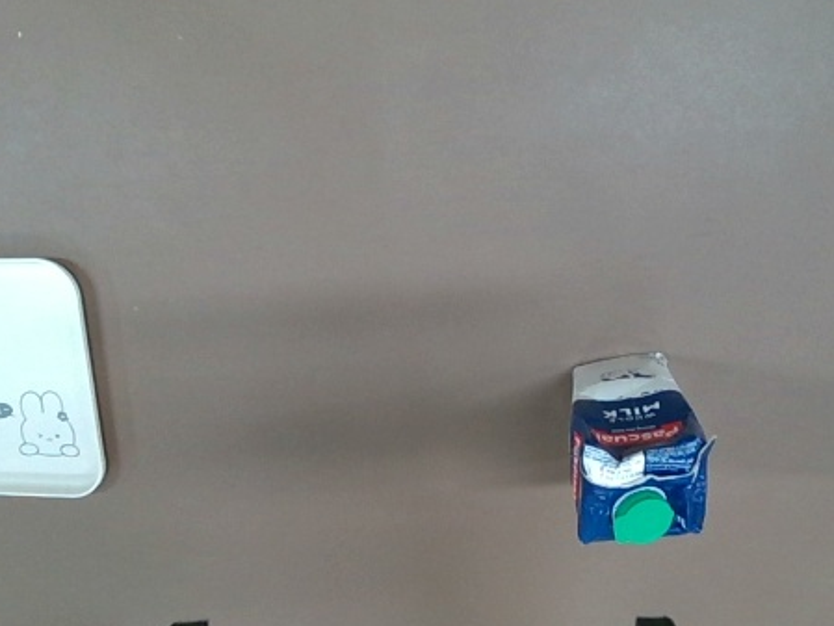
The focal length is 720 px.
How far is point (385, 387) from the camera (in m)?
0.611
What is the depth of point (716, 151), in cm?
53.3
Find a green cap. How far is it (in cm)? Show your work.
Pixel: (641, 519)
Edge pixels: (613, 516), (675, 516)
Span in pixels = 675 - 613 = 62 px
Actual span: about 3.5 cm
Depth = focal length * actual span / span in pixels = 720 * 3.5 / 62 = 40.6 cm
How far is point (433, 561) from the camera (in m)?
0.648
